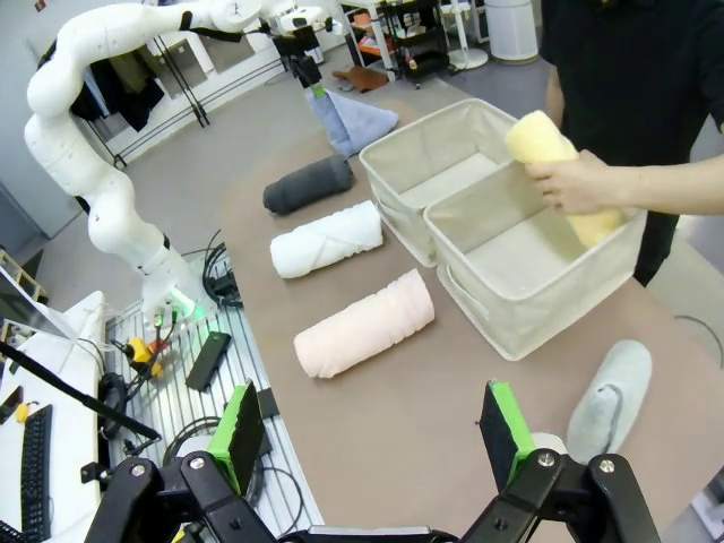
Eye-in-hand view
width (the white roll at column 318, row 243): 0.08 meters
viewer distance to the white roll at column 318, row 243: 0.73 meters
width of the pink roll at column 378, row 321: 0.08 meters
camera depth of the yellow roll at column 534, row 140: 0.49 meters
